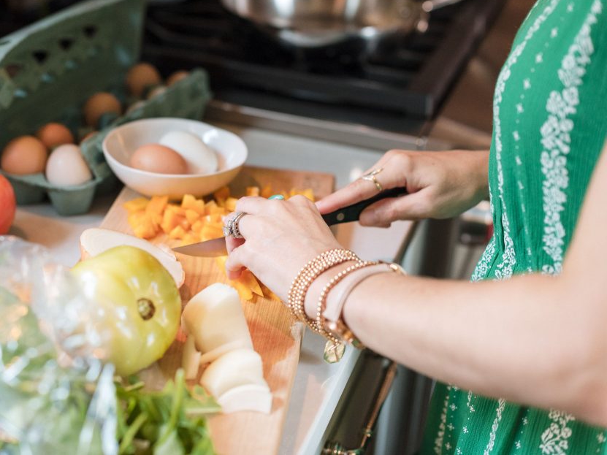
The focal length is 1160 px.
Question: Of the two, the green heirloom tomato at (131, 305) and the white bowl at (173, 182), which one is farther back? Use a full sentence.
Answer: Measured from the camera, the farther of the green heirloom tomato at (131, 305) and the white bowl at (173, 182) is the white bowl.

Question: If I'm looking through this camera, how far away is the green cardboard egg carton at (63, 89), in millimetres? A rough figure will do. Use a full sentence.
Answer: The depth of the green cardboard egg carton at (63, 89) is 1246 millimetres.

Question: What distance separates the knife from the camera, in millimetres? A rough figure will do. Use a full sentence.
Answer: From the lens, the knife is about 1026 millimetres away.

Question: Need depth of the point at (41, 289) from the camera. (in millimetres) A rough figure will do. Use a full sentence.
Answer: The point at (41, 289) has a depth from the camera of 845 millimetres.

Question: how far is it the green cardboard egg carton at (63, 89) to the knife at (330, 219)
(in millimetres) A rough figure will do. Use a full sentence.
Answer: Measured in 3D, the distance from the green cardboard egg carton at (63, 89) to the knife at (330, 219) is 374 millimetres.

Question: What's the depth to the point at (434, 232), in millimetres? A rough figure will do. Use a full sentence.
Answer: From the look of it, the point at (434, 232) is 1305 millimetres from the camera.

